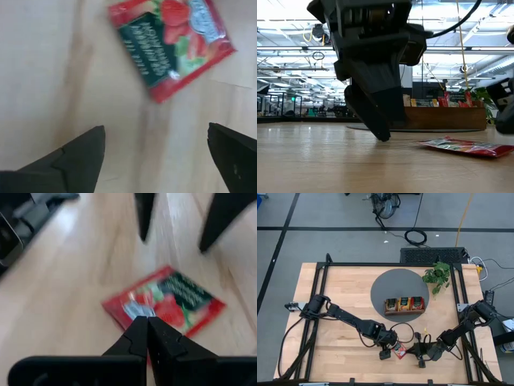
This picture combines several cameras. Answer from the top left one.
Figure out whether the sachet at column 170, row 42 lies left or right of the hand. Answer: right
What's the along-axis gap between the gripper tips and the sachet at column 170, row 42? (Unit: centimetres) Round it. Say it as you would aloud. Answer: three centimetres
